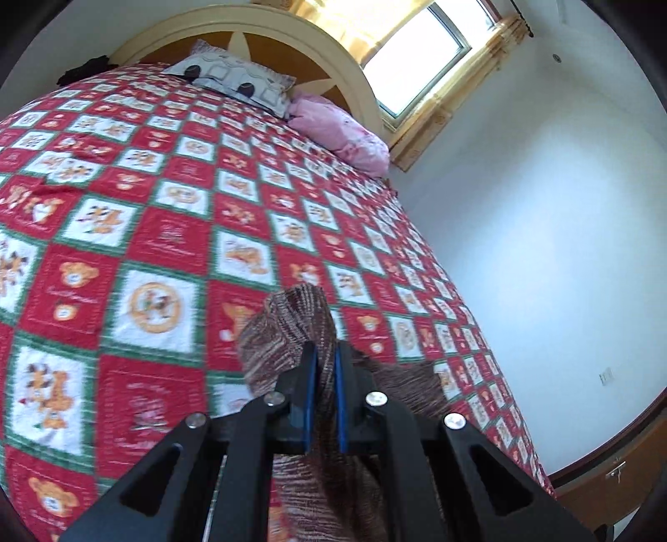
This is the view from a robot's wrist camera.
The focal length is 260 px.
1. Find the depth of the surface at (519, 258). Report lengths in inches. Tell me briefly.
The distance between the lens and the surface at (519, 258) is 50.8 in.
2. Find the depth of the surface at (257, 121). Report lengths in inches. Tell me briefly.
The distance between the lens and the surface at (257, 121) is 28.9 in.
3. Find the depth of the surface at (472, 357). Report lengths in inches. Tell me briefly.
The distance between the lens and the surface at (472, 357) is 22.7 in.
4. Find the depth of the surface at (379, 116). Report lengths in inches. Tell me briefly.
The distance between the lens and the surface at (379, 116) is 51.9 in.
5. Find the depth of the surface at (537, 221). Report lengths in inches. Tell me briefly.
The distance between the lens and the surface at (537, 221) is 47.5 in.
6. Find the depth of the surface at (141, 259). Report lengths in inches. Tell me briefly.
The distance between the lens and the surface at (141, 259) is 8.0 in.
